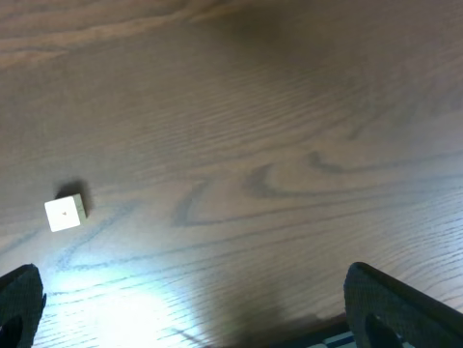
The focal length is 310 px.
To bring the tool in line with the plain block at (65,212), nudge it left.
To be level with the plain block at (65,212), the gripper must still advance 20 cm.
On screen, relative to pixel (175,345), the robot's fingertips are higher.
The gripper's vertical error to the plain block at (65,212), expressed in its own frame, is 10 cm down.
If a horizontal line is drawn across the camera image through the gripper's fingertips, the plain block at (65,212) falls above it.
